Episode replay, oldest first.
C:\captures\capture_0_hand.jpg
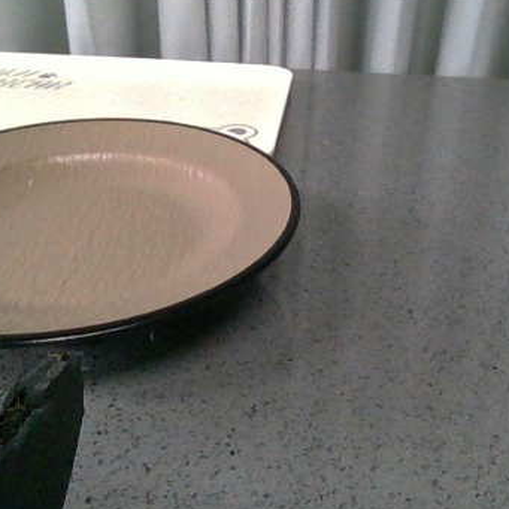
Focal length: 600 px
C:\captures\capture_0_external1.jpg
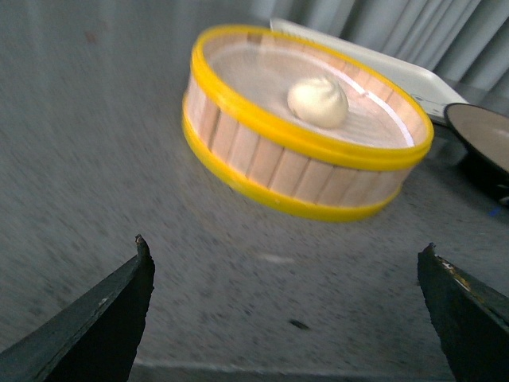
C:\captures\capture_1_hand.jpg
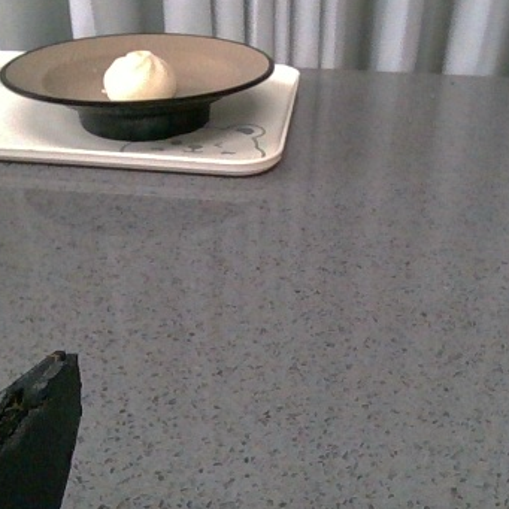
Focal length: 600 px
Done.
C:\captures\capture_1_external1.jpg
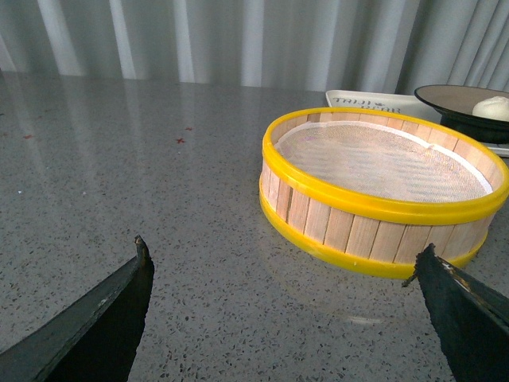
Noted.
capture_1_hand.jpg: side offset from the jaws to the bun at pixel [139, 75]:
10.6 centimetres left
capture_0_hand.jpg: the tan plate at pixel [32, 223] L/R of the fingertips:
left
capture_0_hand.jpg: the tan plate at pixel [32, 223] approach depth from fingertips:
21.5 centimetres
